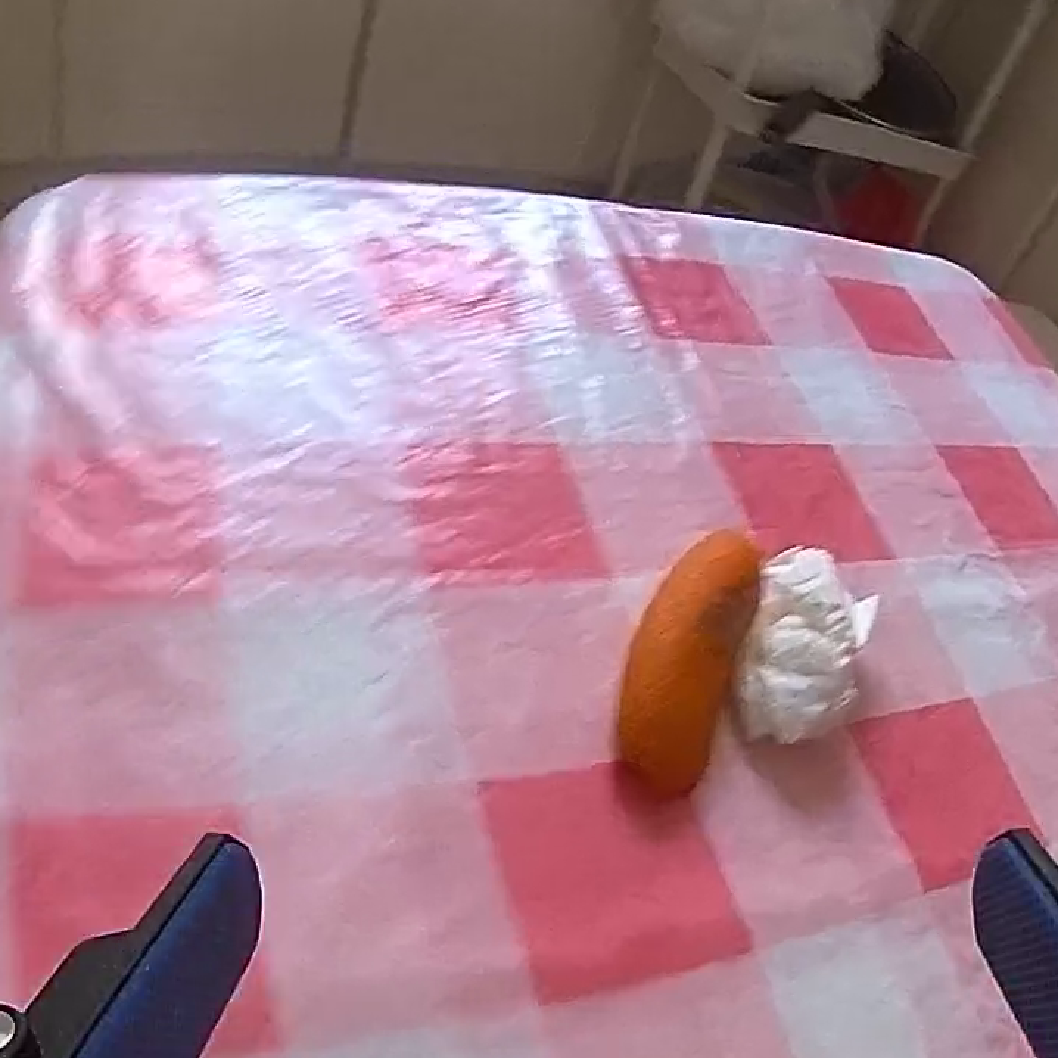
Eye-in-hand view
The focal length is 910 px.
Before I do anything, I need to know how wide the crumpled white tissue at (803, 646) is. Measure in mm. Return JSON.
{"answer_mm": 32}
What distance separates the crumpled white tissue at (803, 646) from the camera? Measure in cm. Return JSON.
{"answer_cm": 24.4}
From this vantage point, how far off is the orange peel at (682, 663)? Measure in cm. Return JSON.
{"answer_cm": 23.1}
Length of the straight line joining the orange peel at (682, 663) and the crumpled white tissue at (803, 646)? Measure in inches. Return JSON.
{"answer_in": 1.5}
